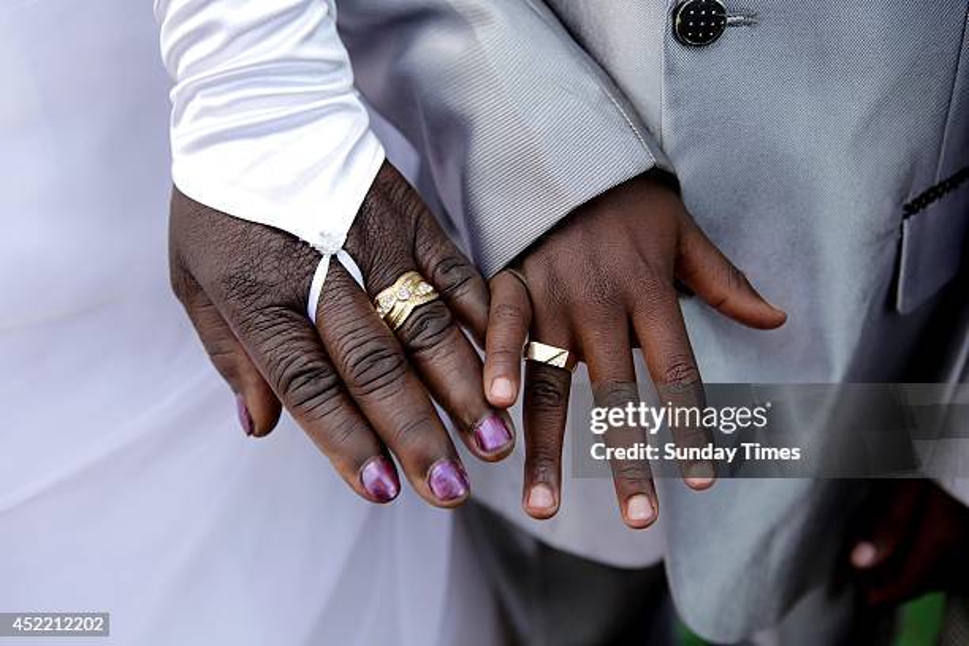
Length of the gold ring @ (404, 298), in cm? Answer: It's 2.2 cm long.
